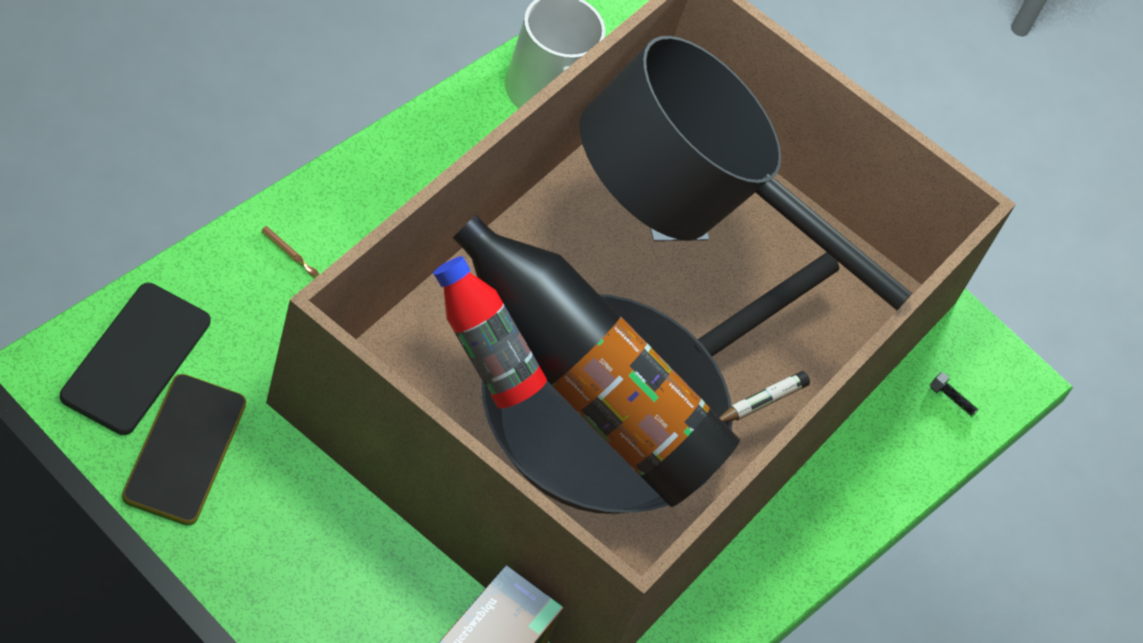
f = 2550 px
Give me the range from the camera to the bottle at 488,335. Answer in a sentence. The camera is separated from the bottle at 488,335 by 2.22 m.
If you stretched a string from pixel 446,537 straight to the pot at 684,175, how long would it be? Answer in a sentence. Between pixel 446,537 and the pot at 684,175, the distance is 0.39 m.
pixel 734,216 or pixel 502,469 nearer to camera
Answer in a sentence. Of pixel 734,216 and pixel 502,469, the one in front from the camera's view is pixel 502,469.
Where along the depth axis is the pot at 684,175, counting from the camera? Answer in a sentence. From the look of it, the pot at 684,175 is 2.31 m from the camera.
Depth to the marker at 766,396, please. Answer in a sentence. The marker at 766,396 has a depth from the camera of 2.39 m.
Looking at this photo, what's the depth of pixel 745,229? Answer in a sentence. Pixel 745,229 is at a depth of 2.58 m.
